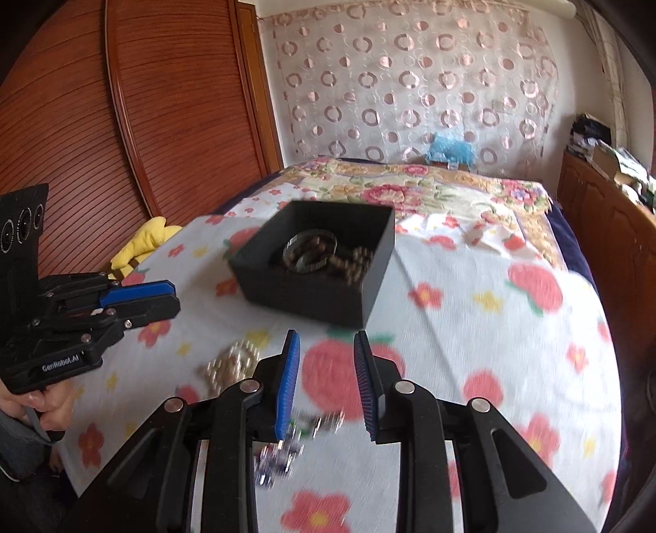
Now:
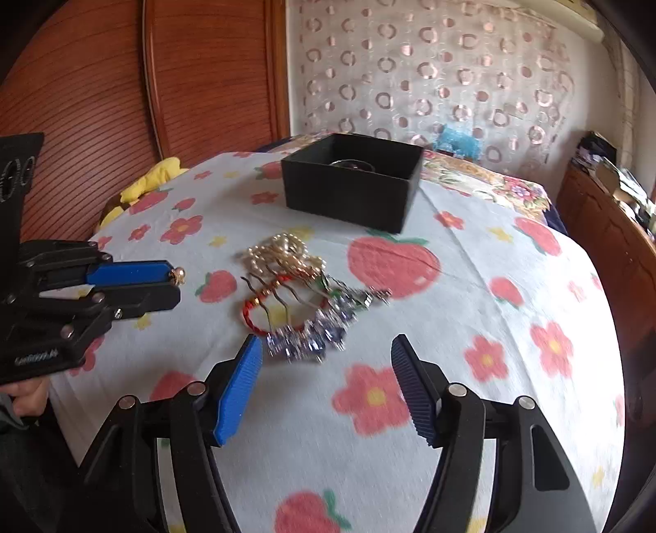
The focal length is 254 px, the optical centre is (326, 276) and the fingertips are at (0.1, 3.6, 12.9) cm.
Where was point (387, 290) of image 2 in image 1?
[339, 412]
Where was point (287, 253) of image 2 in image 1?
[240, 374]
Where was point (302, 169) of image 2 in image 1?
[249, 274]
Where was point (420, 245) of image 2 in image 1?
[385, 345]
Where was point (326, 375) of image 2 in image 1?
[275, 498]
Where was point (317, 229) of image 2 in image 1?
[275, 333]
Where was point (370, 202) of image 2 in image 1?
[324, 306]
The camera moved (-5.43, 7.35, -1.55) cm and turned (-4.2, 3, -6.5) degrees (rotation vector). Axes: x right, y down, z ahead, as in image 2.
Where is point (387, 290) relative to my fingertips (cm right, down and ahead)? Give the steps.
Match in image 1: (339, 412)
Lens distortion: too large to triangulate
Depth: about 18.1 cm
Right of the camera = (x - centre x) * depth / focal length = (387 - 326) * 18.1 / 254 = 4.3 cm
Down from the camera = (y - centre y) * depth / focal length = (290 - 276) * 18.1 / 254 = 1.0 cm
From the fingertips = (right, down, depth) - fingertips = (4.3, 1.0, 18.1) - (0.1, 3.6, 12.9) = (4.2, -2.6, 5.2) cm
Between the fingers? no
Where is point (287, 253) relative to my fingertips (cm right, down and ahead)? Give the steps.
Match in image 1: (240, 374)
Lens distortion: too large to triangulate
Depth: about 19.8 cm
Right of the camera = (x - centre x) * depth / focal length = (287 - 326) * 19.8 / 254 = -3.0 cm
Down from the camera = (y - centre y) * depth / focal length = (253 - 276) * 19.8 / 254 = -1.8 cm
From the fingertips = (right, down, depth) - fingertips = (-3.0, -1.8, 19.8) - (0.1, 3.6, 12.9) = (-3.1, -5.4, 6.9) cm
Between the fingers? no
